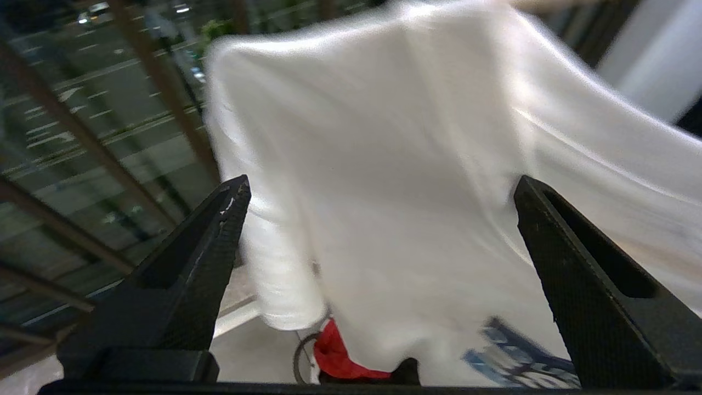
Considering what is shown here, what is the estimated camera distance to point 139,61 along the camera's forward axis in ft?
1.615

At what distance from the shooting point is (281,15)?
1.775 feet

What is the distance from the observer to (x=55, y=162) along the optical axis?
53.9 cm

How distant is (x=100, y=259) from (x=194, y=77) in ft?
1.522

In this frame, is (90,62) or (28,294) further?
(28,294)

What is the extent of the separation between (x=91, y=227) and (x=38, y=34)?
1.218ft

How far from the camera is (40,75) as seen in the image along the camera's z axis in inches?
17.64

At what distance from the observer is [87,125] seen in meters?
0.524

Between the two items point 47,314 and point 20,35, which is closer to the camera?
point 20,35

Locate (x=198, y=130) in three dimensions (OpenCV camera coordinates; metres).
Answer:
(-0.266, -0.125, 0.619)

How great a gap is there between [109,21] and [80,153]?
0.220m

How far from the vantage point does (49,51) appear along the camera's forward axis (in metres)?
0.434

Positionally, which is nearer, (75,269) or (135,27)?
(135,27)

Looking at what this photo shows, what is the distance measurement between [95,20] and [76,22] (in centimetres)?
2.0

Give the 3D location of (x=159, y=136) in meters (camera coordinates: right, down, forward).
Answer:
(-0.323, -0.111, 0.597)

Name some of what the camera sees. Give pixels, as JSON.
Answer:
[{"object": "red cloth", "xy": [343, 356]}]

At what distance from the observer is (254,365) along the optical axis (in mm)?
1054

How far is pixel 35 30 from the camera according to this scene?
0.413 meters
